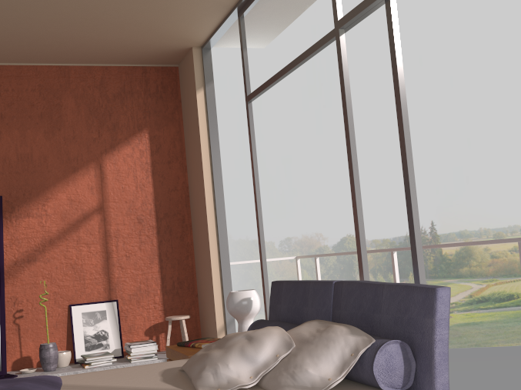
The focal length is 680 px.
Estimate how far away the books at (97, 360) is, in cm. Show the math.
Endpoints: (84, 361), (114, 359)
Real span: about 26.8 cm
Apparent span = sqrt((114 - 84)^2 + (361 - 359)^2) = 30 px
Depth = focal length * real span / apparent span = 680 * 26.8 / 30 = 607.5 cm
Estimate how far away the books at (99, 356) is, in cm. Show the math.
Endpoints: (81, 356), (113, 355)
Real span: about 28.7 cm
Apparent span = sqrt((113 - 81)^2 + (356 - 355)^2) = 32 px
Depth = focal length * real span / apparent span = 680 * 28.7 / 32 = 609.9 cm
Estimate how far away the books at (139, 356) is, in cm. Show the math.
Endpoints: (126, 358), (156, 356)
Real span: about 27.9 cm
Apparent span = sqrt((156 - 126)^2 + (358 - 356)^2) = 30 px
Depth = focal length * real span / apparent span = 680 * 27.9 / 30 = 632.4 cm
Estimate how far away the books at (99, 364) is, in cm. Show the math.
Endpoints: (81, 365), (113, 362)
Real span: about 29.5 cm
Apparent span = sqrt((113 - 81)^2 + (365 - 362)^2) = 32 px
Depth = focal length * real span / apparent span = 680 * 29.5 / 32 = 626.9 cm
